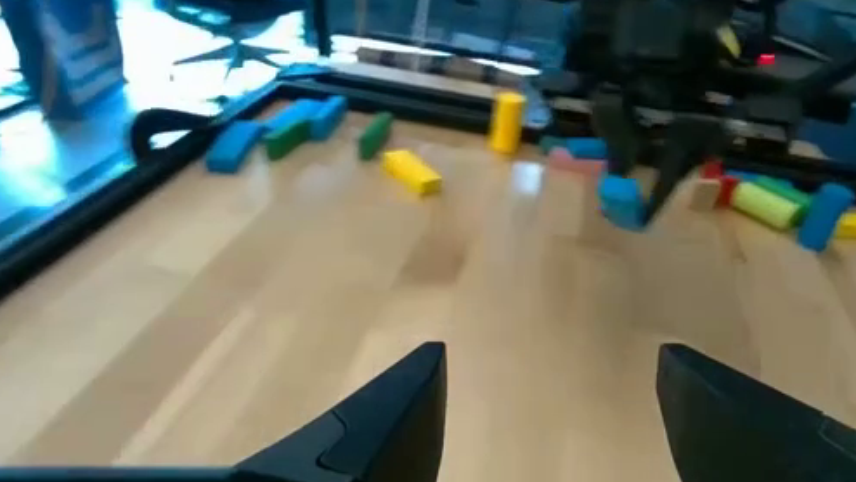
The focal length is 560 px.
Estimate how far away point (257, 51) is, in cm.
275.9
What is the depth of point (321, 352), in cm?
36.5
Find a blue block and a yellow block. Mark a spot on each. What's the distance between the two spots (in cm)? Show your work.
Blue block: at (832, 201), depth ≈ 52.1 cm
Yellow block: at (404, 165), depth ≈ 55.3 cm
Difference in the image plane ≈ 40.7 cm
Depth difference = 55.3 - 52.1 = 3.2 cm
Total distance = √(difference in the image plane² + depth difference²) = √(40.7² + 3.2²) = 40.8 cm
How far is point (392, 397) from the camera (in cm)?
7.9
